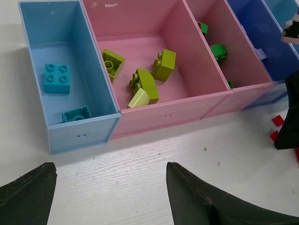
* **the wide pink bin near (x=168, y=114) horizontal side vs hand:** Right
* **finger-to-narrow pink bin near (x=246, y=71) gap:** 0.310m
* **remaining gripper advance to the wide pink bin near (x=168, y=114):** 0.134m
